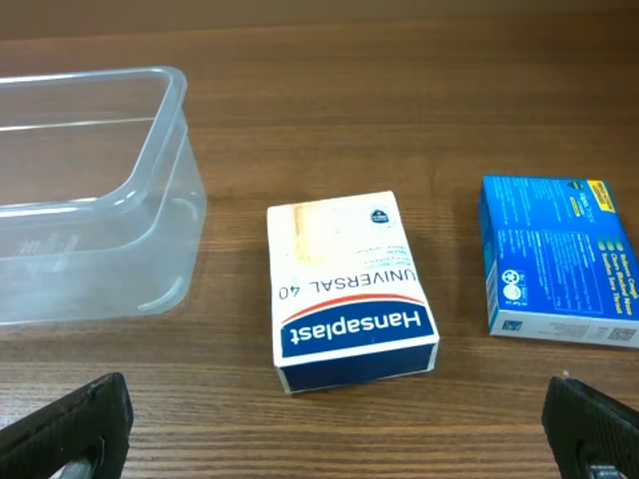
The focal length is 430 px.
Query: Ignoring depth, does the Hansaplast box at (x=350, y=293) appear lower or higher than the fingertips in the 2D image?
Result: Higher
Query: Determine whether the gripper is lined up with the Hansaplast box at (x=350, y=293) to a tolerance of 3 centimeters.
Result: No
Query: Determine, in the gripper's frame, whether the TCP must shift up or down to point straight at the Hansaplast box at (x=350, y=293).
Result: Down
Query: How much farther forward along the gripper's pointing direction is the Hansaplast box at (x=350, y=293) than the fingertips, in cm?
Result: About 11.7 centimeters
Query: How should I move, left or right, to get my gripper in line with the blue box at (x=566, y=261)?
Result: Right
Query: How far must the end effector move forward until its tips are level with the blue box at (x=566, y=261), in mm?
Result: About 141 millimeters
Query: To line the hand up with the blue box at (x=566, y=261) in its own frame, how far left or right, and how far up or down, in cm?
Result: 12.0 centimeters to the right, 4.0 centimeters down
